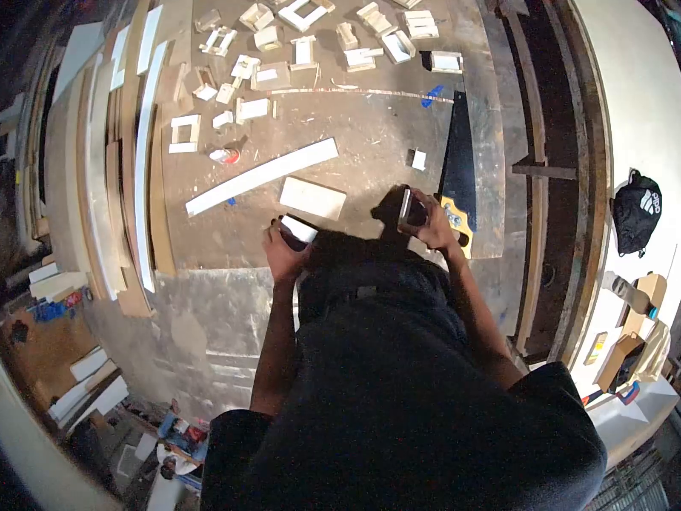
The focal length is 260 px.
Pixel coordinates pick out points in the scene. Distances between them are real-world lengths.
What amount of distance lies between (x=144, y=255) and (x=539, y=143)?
1676 mm

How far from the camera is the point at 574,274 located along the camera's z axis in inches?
29.30

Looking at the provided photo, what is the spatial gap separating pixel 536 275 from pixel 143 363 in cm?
295.9

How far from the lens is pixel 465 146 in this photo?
52.7 cm

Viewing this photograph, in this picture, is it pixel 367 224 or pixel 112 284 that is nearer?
pixel 367 224

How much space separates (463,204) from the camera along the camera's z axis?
56.4 cm

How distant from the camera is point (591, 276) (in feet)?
1.997

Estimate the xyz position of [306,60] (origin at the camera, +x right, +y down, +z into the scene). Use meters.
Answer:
(-0.090, -0.473, 0.510)

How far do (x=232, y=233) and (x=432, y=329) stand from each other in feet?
1.826

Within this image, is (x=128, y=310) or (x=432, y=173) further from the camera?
(x=128, y=310)

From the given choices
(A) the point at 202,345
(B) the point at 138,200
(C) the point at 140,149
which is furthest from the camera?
(A) the point at 202,345

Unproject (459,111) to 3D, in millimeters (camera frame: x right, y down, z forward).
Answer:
(275, -338, 505)

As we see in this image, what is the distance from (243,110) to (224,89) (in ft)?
0.310

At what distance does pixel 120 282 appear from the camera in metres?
0.714

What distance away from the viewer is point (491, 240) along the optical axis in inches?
23.09

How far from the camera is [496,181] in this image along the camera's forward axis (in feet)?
1.786

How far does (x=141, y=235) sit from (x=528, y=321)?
1.874m

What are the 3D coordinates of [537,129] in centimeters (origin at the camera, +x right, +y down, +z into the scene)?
(92.3, -59.8, 87.7)

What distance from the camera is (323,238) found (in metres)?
0.635

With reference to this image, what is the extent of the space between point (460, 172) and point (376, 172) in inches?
7.85

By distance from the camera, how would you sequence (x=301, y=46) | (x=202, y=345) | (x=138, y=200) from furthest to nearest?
(x=202, y=345) > (x=138, y=200) > (x=301, y=46)

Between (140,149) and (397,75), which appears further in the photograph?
(140,149)

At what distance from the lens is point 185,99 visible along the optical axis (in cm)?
55.0
